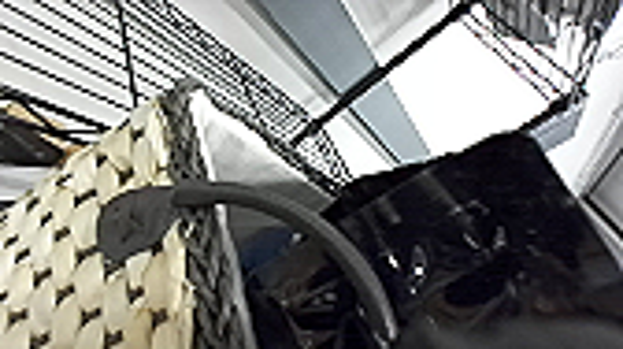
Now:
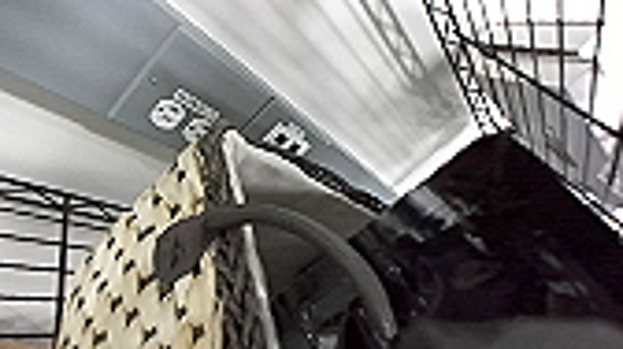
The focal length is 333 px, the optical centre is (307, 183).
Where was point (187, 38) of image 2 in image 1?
out of view
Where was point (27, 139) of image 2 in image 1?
out of view
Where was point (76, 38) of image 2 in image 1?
out of view
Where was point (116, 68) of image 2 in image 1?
out of view
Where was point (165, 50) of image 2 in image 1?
out of view
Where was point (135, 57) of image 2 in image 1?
out of view
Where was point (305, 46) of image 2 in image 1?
out of view
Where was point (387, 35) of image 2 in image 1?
out of view
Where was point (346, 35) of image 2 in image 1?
out of view
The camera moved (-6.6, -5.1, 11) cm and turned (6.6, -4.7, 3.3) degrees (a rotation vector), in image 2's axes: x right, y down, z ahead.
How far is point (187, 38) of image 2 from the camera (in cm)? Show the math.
Match in image 1: out of view, so can't triangulate
Estimated depth ≈ 31.0 cm
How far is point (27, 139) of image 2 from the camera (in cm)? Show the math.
Match in image 1: out of view, so can't triangulate
Estimated depth ≈ 35.4 cm
